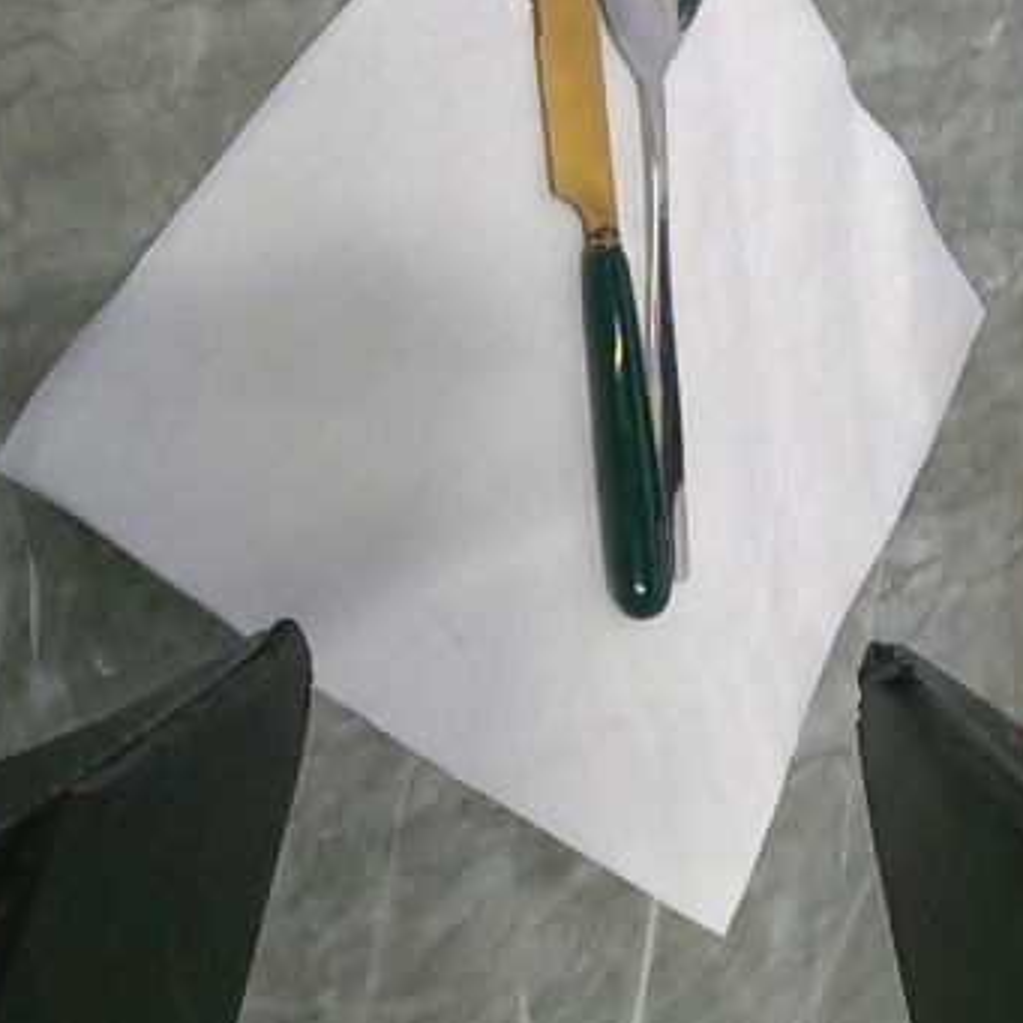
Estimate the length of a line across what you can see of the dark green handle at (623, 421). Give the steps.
Physical size ≈ 8.4 cm
Edges: (605, 237), (643, 616)
Size in pixels = sqrt((643 - 605)^2 + (616 - 237)^2) = 381 px
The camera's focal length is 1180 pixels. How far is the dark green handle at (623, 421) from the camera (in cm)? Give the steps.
Depth = focal length * physical size / size in pixels = 1180 * 8.4 / 381 = 26.0 cm
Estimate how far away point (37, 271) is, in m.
0.19
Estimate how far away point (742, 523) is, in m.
0.30
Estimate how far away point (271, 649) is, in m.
0.14
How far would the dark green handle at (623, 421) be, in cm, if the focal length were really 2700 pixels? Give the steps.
Depth = focal length * physical size / size in pixels = 2700 * 8.4 / 381 = 59.5 cm
